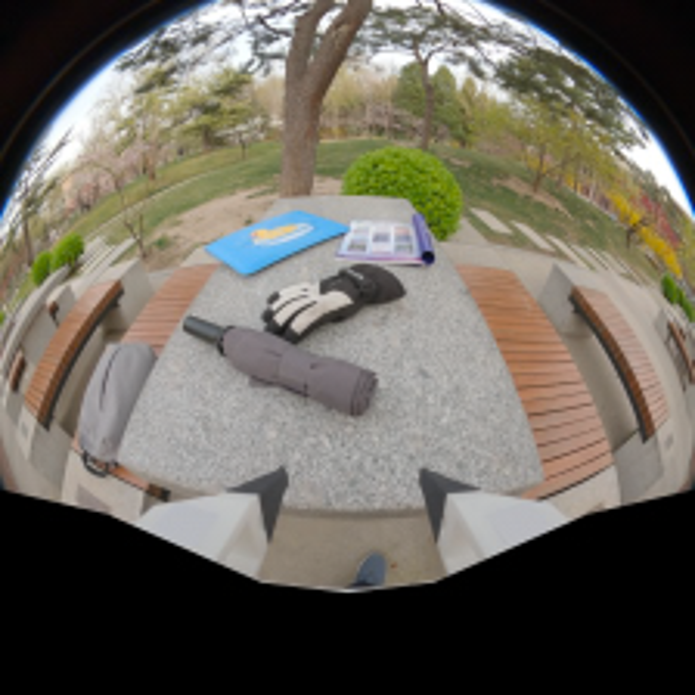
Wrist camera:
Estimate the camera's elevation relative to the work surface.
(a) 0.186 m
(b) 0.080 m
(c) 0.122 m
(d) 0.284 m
d
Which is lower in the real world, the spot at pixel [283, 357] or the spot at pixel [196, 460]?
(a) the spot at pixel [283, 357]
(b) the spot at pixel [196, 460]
b
